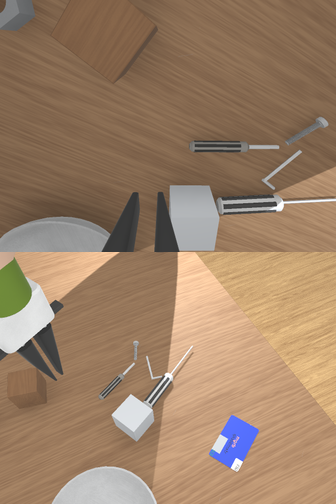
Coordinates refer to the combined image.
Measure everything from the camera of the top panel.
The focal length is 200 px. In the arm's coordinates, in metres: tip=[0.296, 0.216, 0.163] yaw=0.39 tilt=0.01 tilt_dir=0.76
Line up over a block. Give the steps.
Block: at (105, 34)
Going straight down, the gripper lands at: (156, 121)
Error right in the image ~ -0.029 m
Error up in the image ~ 0.081 m
Image right, in the arm's axes = (cos(yaw), sin(yaw)) = (cos(0.39), sin(0.39)) = (0.925, 0.380)
Image up, in the arm's axes = (-sin(yaw), cos(yaw)) = (-0.380, 0.925)
Move = error right * image right + error up * image up = -0.029 * (0.925, 0.380) + 0.081 * (-0.380, 0.925) = (-0.058, 0.064) m
Goal = tip + move = (0.296, 0.216) + (-0.058, 0.064) = (0.238, 0.280) m
Length of the move = sqrt((-0.058)**2 + 0.064**2) = 0.086 m
Lined up already (within 0.02 m)? 0.086 >= 0.02, so no
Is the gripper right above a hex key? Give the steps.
Hex key: at (279, 168)
Going straight down, the gripper lands at: (156, 121)
Error right in the image ~ 0.142 m
Error up in the image ~ -0.058 m
Image right, in the arm's axes = (cos(yaw), sin(yaw)) = (cos(0.39), sin(0.39)) = (0.925, 0.380)
Image up, in the arm's axes = (-sin(yaw), cos(yaw)) = (-0.380, 0.925)
Move = error right * image right + error up * image up = 0.142 * (0.925, 0.380) + (-0.058) * (-0.380, 0.925) = (0.153, 0.000) m
Goal = tip + move = (0.296, 0.216) + (0.153, 0.000) = (0.449, 0.216) m
Length of the move = sqrt(0.153**2 + 0.000**2) = 0.153 m
Lined up (within 0.02 m)? 0.153 >= 0.02, so no
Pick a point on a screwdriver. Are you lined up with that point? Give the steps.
Screwdriver: at (226, 146)
Going straight down, the gripper lands at: (156, 121)
Error right in the image ~ 0.073 m
Error up in the image ~ -0.025 m
Image right, in the arm's axes = (cos(yaw), sin(yaw)) = (cos(0.39), sin(0.39)) = (0.925, 0.380)
Image up, in the arm's axes = (-sin(yaw), cos(yaw)) = (-0.380, 0.925)
Move = error right * image right + error up * image up = 0.073 * (0.925, 0.380) + (-0.025) * (-0.380, 0.925) = (0.077, 0.005) m
Goal = tip + move = (0.296, 0.216) + (0.077, 0.005) = (0.373, 0.221) m
Length of the move = sqrt(0.077**2 + 0.005**2) = 0.077 m
Lined up (within 0.02 m)? 0.077 >= 0.02, so no
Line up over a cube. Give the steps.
Cube: at (193, 216)
Going straight down, the gripper lands at: (156, 121)
Error right in the image ~ 0.037 m
Error up in the image ~ -0.083 m
Image right, in the arm's axes = (cos(yaw), sin(yaw)) = (cos(0.39), sin(0.39)) = (0.925, 0.380)
Image up, in the arm's axes = (-sin(yaw), cos(yaw)) = (-0.380, 0.925)
Move = error right * image right + error up * image up = 0.037 * (0.925, 0.380) + (-0.083) * (-0.380, 0.925) = (0.066, -0.063) m
Goal = tip + move = (0.296, 0.216) + (0.066, -0.063) = (0.362, 0.153) m
Length of the move = sqrt(0.066**2 + (-0.063)**2) = 0.091 m
Lined up already (within 0.02 m)? 0.091 >= 0.02, so no
